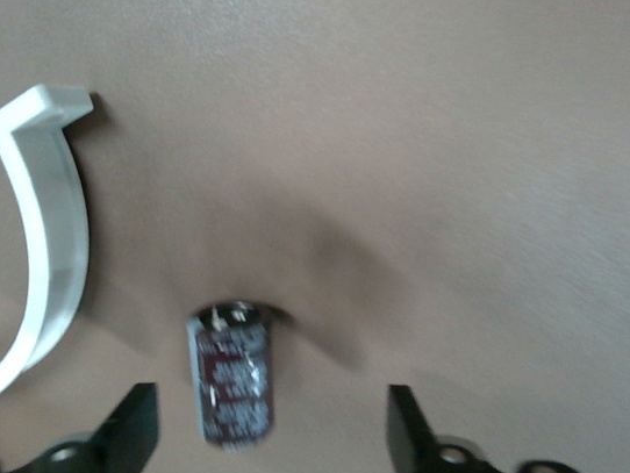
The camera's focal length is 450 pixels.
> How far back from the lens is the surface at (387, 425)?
5.9 inches
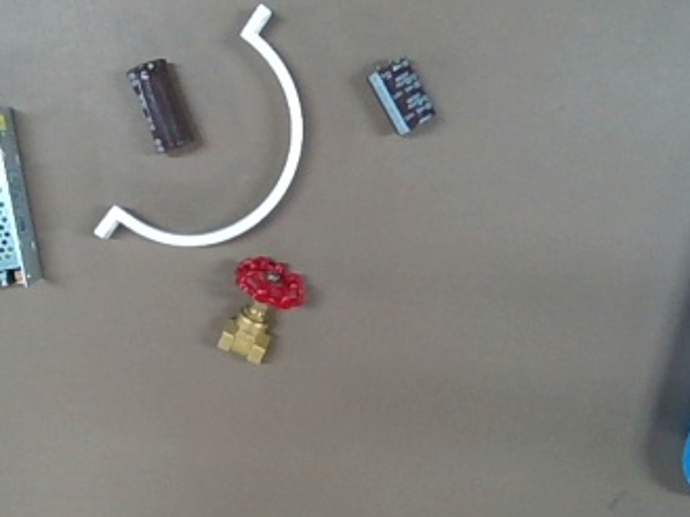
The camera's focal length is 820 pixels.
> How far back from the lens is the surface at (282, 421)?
24.4 inches
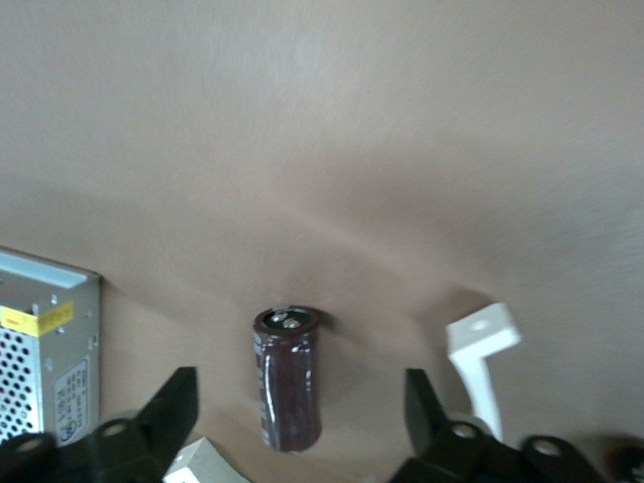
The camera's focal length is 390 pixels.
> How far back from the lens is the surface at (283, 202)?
6.8 inches
